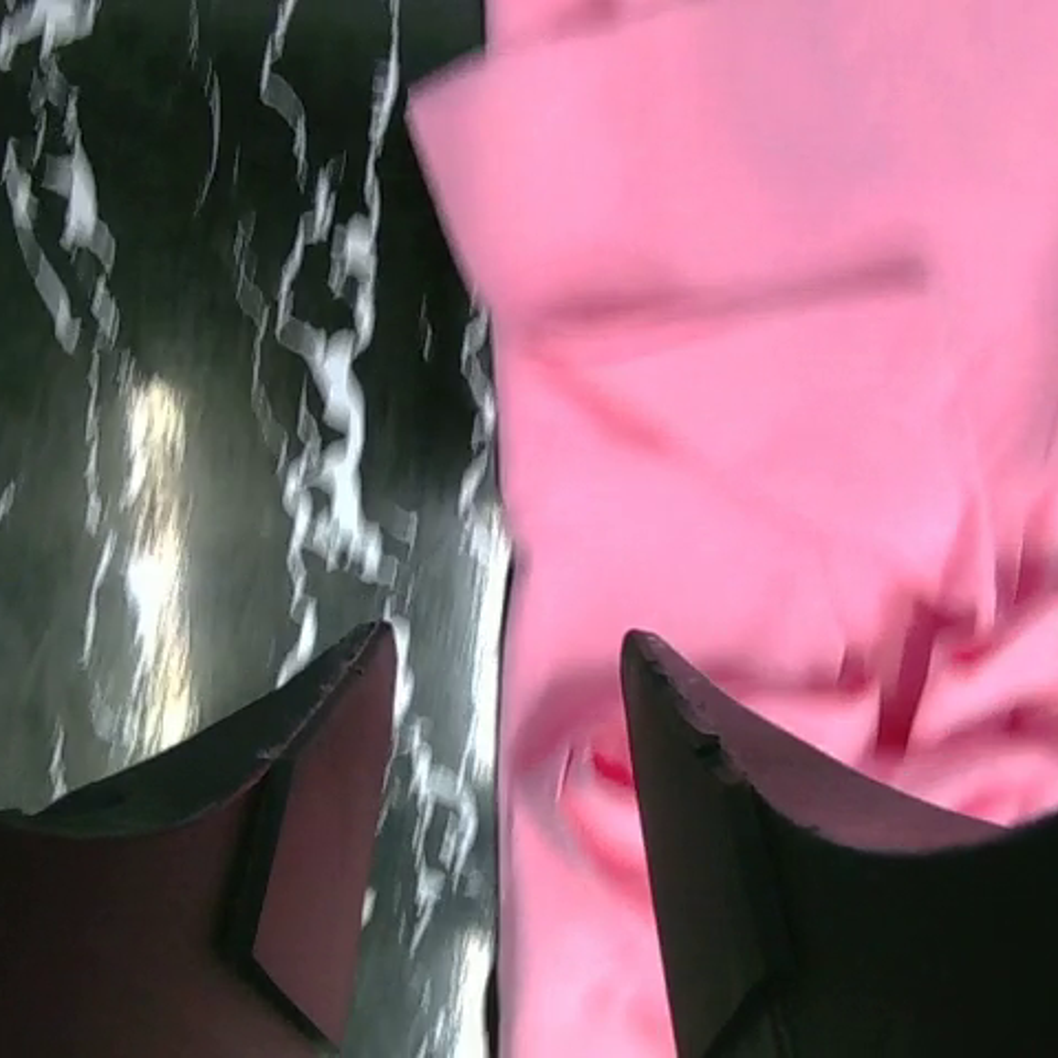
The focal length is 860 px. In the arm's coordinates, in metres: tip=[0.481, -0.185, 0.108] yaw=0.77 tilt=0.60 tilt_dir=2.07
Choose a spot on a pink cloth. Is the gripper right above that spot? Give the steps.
Pink cloth: at (847, 281)
Where the gripper would land: (450, 512)
Error right in the picture ~ 0.101 m
Error up in the picture ~ 0.062 m
Picture right, in the arm's axes = (cos(yaw), sin(yaw)) = (cos(0.77), sin(0.77)) = (0.718, 0.696)
Picture up, in the arm's axes = (-sin(yaw), cos(yaw)) = (-0.696, 0.718)
Move = error right * picture right + error up * picture up = 0.101 * (0.718, 0.696) + 0.062 * (-0.696, 0.718) = (0.029, 0.115) m
Target = tip + move = (0.481, -0.185) + (0.029, 0.115) = (0.510, -0.070) m
Distance to move = sqrt(0.029**2 + 0.115**2) = 0.119 m
Lined up (within 0.02 m)? 0.119 >= 0.02, so no
